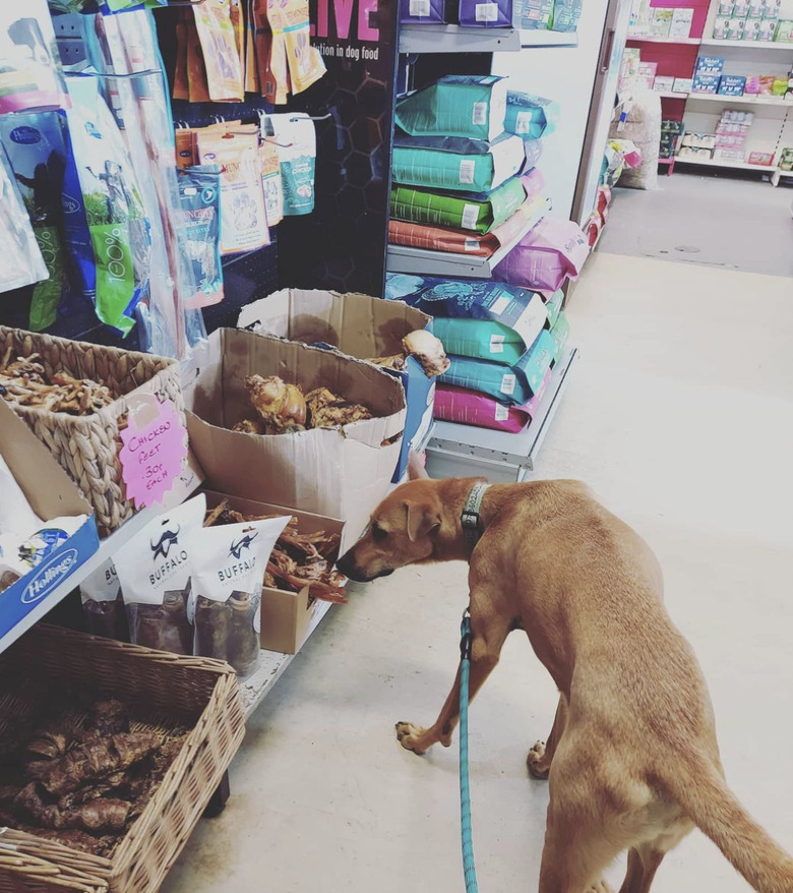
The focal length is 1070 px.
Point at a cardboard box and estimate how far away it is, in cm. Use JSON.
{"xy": [301, 455], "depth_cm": 174.9}
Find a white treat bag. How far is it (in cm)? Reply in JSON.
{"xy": [231, 589], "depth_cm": 162.1}
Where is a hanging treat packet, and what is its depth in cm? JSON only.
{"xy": [104, 210], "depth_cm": 151.0}
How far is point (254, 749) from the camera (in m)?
1.758
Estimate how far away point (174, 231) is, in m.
1.692
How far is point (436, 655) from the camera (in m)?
1.971
